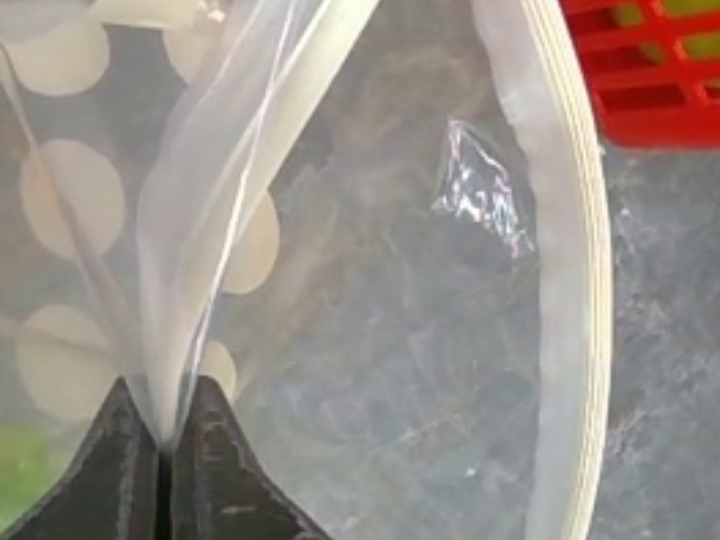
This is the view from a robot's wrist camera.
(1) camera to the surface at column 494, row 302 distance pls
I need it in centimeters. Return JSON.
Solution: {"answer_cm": 42}
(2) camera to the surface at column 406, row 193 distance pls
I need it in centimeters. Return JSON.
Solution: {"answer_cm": 40}
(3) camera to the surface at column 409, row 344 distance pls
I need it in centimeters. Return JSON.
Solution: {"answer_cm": 40}
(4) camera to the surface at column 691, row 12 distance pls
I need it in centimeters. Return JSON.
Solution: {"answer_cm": 35}
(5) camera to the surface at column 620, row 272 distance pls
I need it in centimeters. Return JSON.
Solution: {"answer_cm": 44}
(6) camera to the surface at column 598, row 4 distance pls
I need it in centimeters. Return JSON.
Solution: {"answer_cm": 38}
